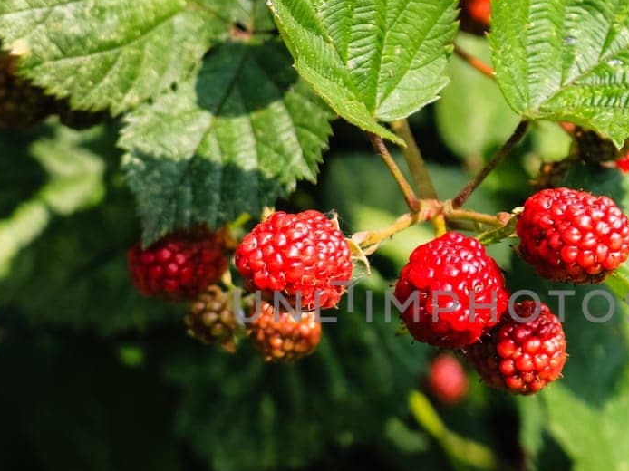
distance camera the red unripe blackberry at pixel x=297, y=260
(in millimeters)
169 mm
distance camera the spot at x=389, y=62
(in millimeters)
186 mm
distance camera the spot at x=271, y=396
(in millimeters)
242 mm
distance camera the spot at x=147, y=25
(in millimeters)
196 mm
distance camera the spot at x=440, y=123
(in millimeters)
279 mm
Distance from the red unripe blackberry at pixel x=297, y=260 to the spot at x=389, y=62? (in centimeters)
3.5 cm
